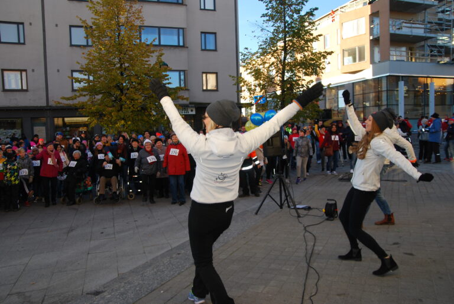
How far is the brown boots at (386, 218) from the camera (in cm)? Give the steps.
Endpoints: (375, 222), (394, 222)
True span ≈ 29.9 cm
Apparent span = 394 − 375 = 19 px
Focal length ≈ 340 px
Distance = focal length × true span ÷ apparent span = 340 × 29.9 ÷ 19 = 535.1 cm
